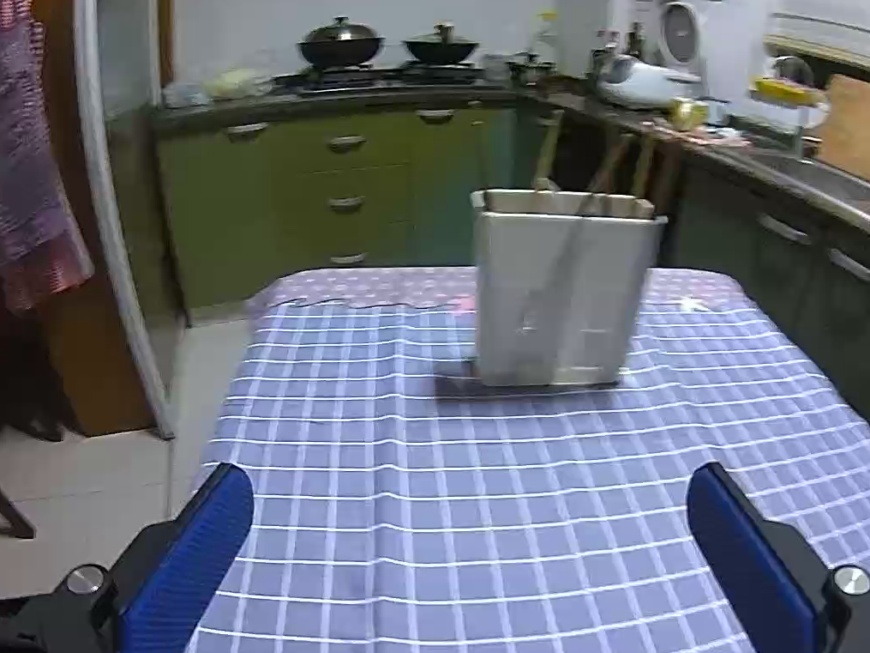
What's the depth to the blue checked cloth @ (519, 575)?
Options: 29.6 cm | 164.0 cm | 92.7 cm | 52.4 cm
29.6 cm
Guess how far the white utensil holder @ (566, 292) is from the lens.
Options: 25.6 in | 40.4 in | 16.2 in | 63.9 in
16.2 in
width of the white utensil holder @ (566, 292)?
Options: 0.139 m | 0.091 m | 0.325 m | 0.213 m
0.139 m
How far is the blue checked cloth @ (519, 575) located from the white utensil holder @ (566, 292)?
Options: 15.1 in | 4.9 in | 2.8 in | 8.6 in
8.6 in
